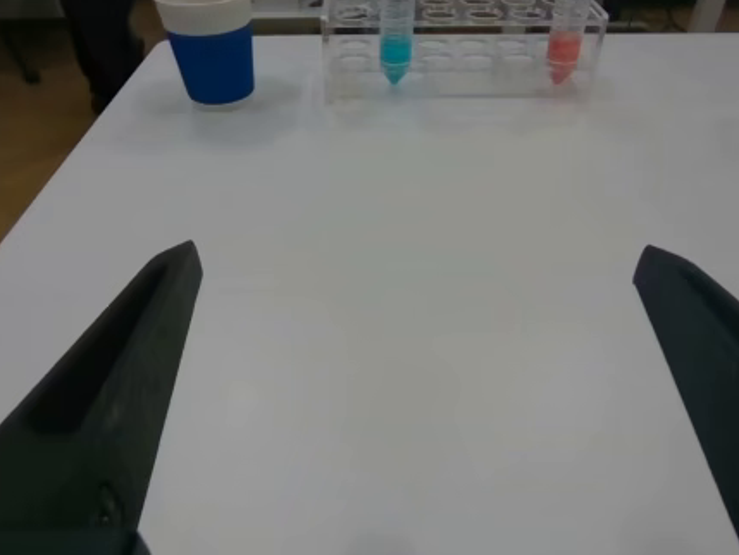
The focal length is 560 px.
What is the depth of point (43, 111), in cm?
208.6
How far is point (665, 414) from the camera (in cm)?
26.2
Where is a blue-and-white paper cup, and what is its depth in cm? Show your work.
Position in the image: (202, 28)
Opposite edges: (171, 42), (250, 39)
Apparent size = √((250 − 171)² + (42 − 39)²) = 79 px
Physical size ≈ 6.2 cm
Distance = focal length × physical size / apparent size = 560 × 6.2 / 79 = 43.9 cm
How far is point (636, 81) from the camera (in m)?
0.527
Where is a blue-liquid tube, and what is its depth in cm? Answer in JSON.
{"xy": [393, 42], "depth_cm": 47.2}
